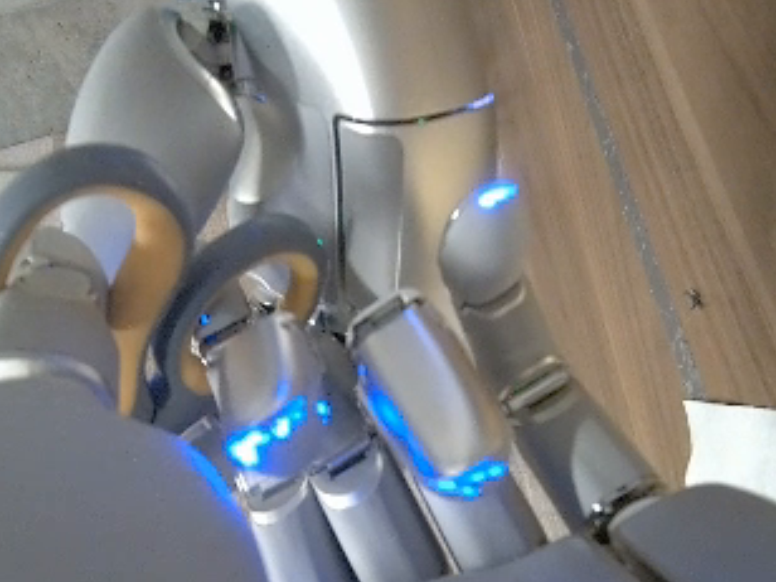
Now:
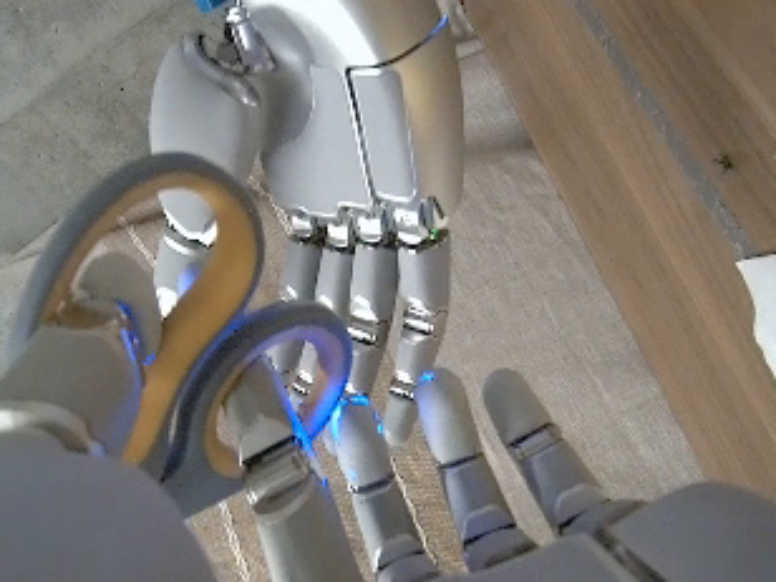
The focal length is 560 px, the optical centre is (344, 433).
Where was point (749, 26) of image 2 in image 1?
[751, 170]
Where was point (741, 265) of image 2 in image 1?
[688, 405]
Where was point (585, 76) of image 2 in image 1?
[580, 176]
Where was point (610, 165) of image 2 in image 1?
[585, 269]
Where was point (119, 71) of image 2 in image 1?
[124, 14]
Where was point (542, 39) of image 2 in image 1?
[548, 128]
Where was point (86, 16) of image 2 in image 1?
out of view
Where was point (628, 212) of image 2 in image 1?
[591, 320]
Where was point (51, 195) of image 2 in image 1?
[18, 114]
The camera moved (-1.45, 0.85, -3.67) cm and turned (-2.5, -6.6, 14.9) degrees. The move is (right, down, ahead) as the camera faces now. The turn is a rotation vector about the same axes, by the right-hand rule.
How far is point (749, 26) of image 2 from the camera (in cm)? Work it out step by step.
Same point in image 1: (751, 170)
Lens distortion: small, but non-square pixels can throw off triangulation
Estimated depth ≈ 26.6 cm
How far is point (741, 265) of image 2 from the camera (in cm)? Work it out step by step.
Same point in image 1: (688, 405)
Lens distortion: small, but non-square pixels can throw off triangulation
Estimated depth ≈ 33.6 cm
